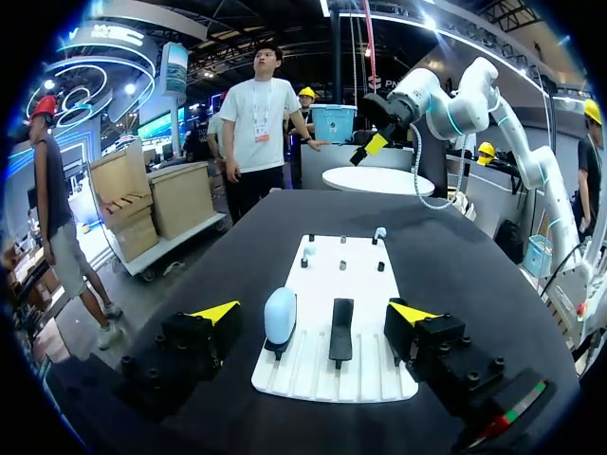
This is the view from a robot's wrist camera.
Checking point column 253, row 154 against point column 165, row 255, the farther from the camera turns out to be point column 165, row 255.
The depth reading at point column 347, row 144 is 1.4 m.
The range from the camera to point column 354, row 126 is 1.4 m.
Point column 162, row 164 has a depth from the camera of 2.0 m.
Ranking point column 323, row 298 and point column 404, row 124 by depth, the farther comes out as point column 404, row 124.
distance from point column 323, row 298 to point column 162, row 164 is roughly 2.8 m
